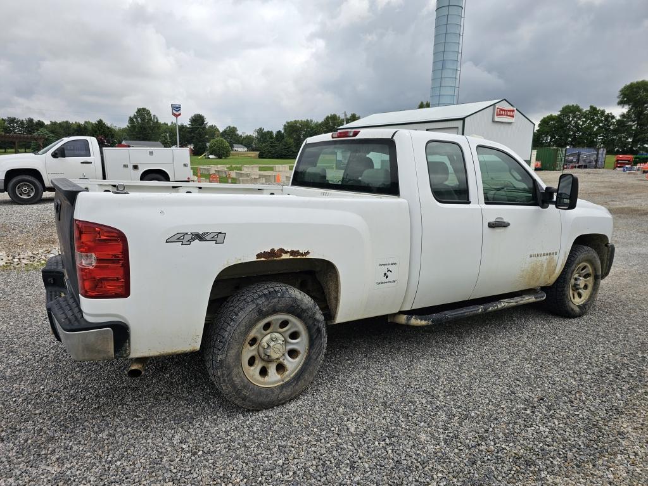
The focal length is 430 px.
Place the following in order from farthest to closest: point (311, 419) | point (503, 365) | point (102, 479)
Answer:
point (503, 365) > point (311, 419) > point (102, 479)

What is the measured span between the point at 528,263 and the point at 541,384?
3.98 ft

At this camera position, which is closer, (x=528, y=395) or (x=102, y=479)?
(x=102, y=479)

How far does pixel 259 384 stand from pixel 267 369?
0.35 ft

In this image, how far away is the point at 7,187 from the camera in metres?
12.0

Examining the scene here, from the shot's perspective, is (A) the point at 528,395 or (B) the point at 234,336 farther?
(A) the point at 528,395

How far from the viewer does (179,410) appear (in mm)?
2790

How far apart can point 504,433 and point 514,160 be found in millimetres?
2500

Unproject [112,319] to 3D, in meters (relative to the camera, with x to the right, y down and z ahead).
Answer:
(-1.14, 0.41, 2.28)

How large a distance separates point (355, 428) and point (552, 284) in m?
2.90

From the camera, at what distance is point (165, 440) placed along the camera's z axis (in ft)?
8.14

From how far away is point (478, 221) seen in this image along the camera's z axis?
3567 mm

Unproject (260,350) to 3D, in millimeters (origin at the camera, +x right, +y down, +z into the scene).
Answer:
(-412, 689, 2740)

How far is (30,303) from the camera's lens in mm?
4794

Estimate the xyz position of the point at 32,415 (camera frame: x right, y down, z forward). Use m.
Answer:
(-1.83, 1.09, 2.67)

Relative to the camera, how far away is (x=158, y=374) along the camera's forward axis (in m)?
3.24

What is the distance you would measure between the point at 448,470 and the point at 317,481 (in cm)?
72

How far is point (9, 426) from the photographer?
8.41ft

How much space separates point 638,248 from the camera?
28.8 feet

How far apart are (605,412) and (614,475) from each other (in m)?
0.67

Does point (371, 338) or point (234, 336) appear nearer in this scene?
point (234, 336)

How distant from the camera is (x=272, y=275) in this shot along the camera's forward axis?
10.1 ft

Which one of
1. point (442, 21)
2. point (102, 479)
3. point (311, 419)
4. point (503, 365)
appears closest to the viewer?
point (102, 479)
